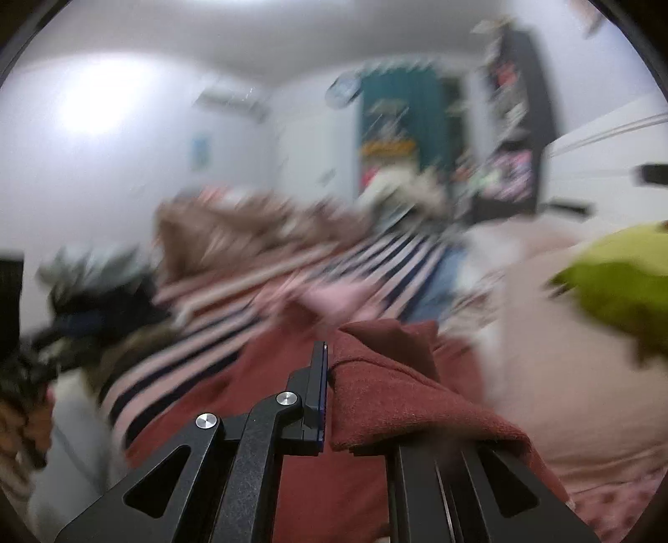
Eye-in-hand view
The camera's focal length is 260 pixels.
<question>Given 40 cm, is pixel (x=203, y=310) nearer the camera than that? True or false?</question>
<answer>false</answer>
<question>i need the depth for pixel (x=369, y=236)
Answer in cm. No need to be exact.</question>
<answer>141 cm</answer>
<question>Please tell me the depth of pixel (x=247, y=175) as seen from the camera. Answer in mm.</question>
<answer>3204 mm</answer>
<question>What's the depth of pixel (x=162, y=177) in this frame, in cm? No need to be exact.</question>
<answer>210 cm</answer>
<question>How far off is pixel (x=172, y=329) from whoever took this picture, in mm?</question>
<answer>447 mm</answer>
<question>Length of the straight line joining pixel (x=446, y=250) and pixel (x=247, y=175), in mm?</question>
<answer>2982 mm</answer>
